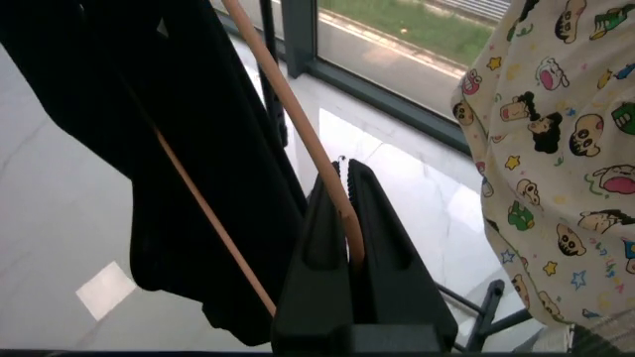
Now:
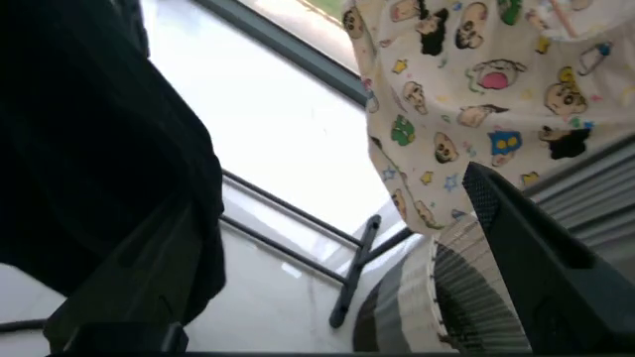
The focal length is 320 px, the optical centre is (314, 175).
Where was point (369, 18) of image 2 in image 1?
[479, 108]
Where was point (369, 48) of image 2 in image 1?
[481, 133]
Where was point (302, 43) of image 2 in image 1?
[411, 105]
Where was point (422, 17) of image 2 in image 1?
[533, 119]
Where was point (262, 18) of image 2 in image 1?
[373, 87]
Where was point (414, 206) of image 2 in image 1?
[537, 296]
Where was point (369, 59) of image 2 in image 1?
[481, 144]
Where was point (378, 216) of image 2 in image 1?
[501, 282]
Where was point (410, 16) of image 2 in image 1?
[521, 117]
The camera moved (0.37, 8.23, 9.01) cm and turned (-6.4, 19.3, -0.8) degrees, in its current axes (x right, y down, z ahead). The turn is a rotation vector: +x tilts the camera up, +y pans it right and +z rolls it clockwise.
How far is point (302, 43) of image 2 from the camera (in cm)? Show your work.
Same point in image 1: (411, 105)
Lens distortion: small
Corrected for the turn = (411, 105) rotated by (6.4, -19.3, 0.8) degrees = (303, 71)
Disparity in y = 71 − 43 = 28 px
Pixels from centre = 71 − 175 = -104 px
Depth = (focal length × move down − pixels from centre × move ahead) / disparity = (320 × 8.23 − (-104) × 9.01) / 28 = (2633.6 − (-937.04)) / 28 = 3570.64 / 28 = 127.5 cm
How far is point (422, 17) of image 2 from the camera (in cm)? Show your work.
Same point in image 1: (533, 119)
Lens distortion: small
Corrected for the turn = (533, 119) rotated by (6.4, -19.3, 0.8) degrees = (404, 94)
Disparity in y = 94 − 17 = 77 px
Pixels from centre = 94 − 175 = -81 px
Depth = (focal length × move down − pixels from centre × move ahead) / disparity = (320 × 8.23 − (-81) × 9.01) / 77 = (2633.6 − (-729.81)) / 77 = 3363.41 / 77 = 43.7 cm
